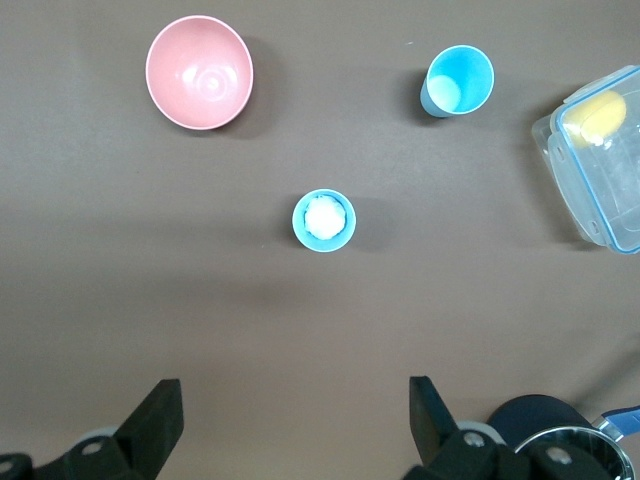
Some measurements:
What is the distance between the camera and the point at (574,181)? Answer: Around 46.7 cm
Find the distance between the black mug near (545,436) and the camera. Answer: Around 48.0 cm
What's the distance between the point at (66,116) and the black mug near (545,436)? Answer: Around 76.7 cm
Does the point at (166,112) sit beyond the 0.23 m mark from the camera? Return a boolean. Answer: True
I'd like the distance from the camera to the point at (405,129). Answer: Around 52.5 cm
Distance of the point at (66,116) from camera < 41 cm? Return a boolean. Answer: False
